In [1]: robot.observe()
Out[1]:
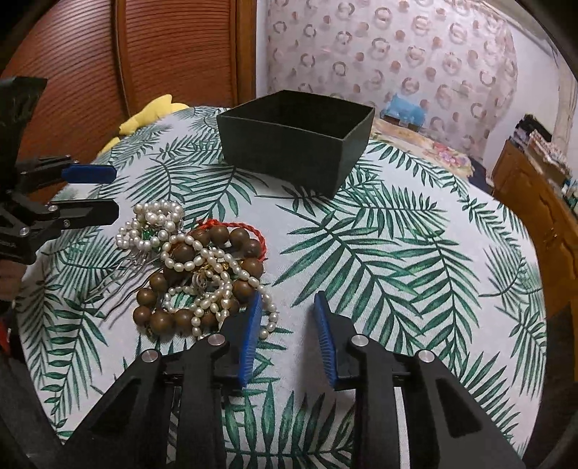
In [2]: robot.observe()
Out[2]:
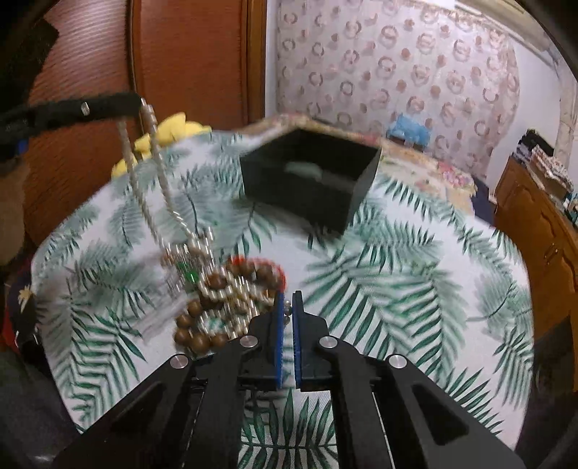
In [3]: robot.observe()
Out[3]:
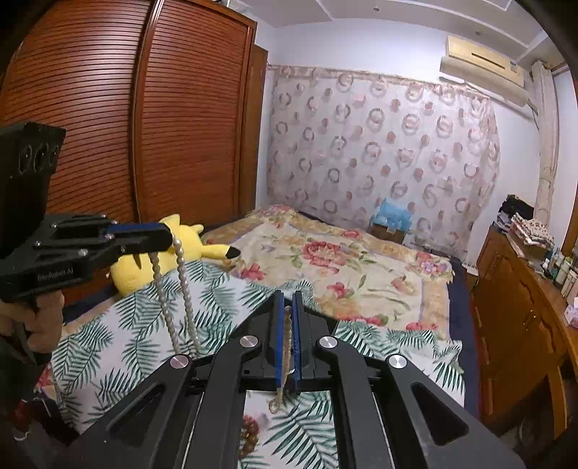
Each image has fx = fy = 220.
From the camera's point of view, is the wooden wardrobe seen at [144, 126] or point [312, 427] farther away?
the wooden wardrobe seen at [144, 126]

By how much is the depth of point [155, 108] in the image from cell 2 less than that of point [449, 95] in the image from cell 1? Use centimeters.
41.8 centimeters

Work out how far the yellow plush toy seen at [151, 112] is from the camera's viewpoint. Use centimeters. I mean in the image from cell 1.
52.9 centimeters

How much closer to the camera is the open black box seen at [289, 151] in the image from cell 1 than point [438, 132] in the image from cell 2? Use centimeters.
124.7 centimeters

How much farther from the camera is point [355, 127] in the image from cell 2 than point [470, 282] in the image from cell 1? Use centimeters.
169.3 centimeters

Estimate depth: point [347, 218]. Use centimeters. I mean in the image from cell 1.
17.6 centimeters

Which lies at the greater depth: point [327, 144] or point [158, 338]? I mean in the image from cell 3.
point [327, 144]

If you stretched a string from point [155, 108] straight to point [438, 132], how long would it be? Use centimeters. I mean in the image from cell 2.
204.1 centimeters

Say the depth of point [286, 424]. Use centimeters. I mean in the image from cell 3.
22.8 centimeters

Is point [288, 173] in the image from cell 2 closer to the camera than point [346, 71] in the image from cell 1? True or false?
true

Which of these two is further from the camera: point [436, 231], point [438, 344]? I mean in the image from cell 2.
point [436, 231]

